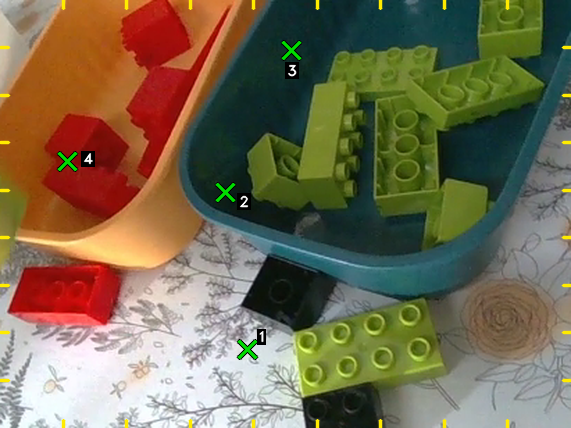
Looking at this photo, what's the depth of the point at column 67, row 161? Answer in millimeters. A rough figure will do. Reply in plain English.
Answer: 364 mm.
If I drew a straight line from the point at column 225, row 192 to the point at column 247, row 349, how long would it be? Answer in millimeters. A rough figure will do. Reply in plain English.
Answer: It comes to 85 mm.
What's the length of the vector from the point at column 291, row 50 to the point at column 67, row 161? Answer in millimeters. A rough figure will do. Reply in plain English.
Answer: Roughly 165 mm in a straight line.
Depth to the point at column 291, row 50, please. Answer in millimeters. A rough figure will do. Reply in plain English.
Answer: 328 mm.
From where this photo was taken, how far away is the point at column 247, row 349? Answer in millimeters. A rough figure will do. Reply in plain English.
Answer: It's roughly 280 mm from the lens.
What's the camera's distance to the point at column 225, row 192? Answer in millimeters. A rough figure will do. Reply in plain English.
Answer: Its depth is about 295 mm.
